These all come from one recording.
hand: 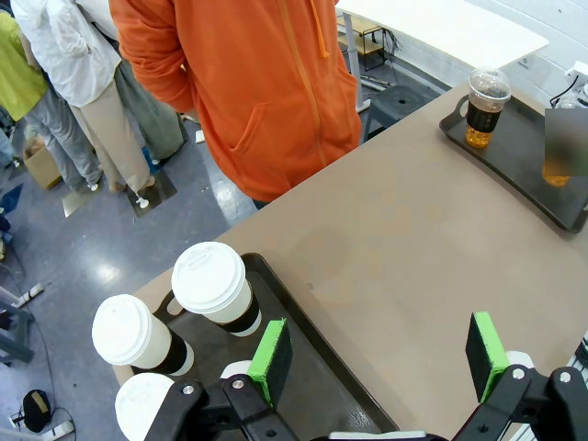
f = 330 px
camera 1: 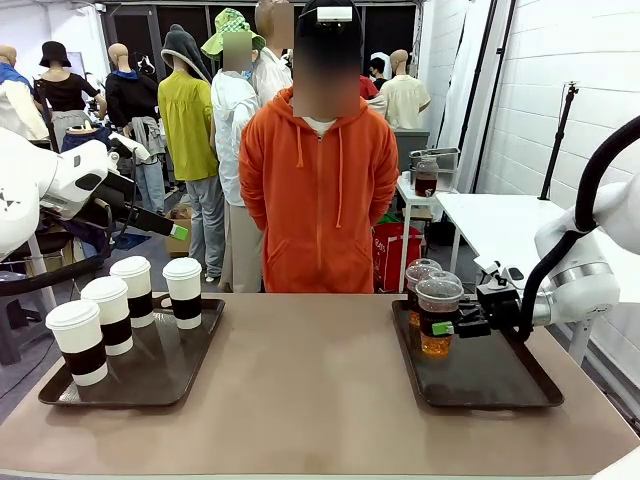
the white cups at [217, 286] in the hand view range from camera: 36.5 centimeters
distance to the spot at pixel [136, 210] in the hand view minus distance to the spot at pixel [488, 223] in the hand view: 134.8 centimeters
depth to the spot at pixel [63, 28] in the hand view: 96.8 centimeters
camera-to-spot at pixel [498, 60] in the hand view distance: 86.0 centimeters
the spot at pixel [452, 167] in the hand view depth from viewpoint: 62.4 centimeters
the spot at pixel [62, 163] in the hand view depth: 191.1 centimeters
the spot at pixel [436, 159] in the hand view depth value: 64.2 centimeters
